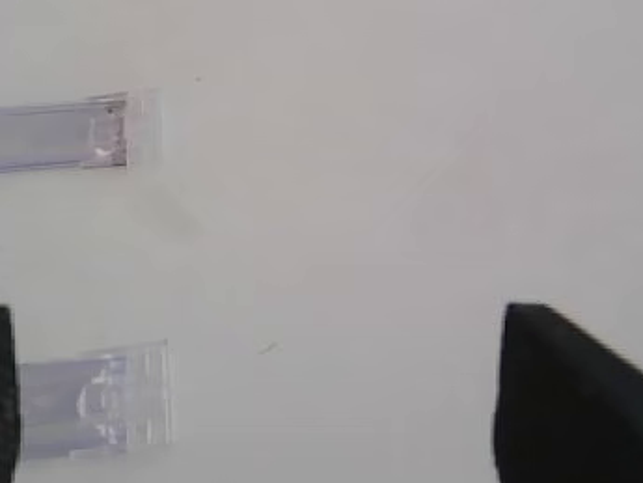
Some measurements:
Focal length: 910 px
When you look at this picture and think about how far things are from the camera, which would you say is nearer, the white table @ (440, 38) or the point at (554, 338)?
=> The point at (554, 338)
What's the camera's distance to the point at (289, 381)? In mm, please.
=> Approximately 342 millimetres
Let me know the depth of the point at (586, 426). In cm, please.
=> Approximately 9.7 centimetres
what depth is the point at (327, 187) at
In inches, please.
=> Approximately 15.3 inches
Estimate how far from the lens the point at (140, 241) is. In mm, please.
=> Approximately 370 millimetres
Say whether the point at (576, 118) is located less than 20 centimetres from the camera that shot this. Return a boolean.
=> False
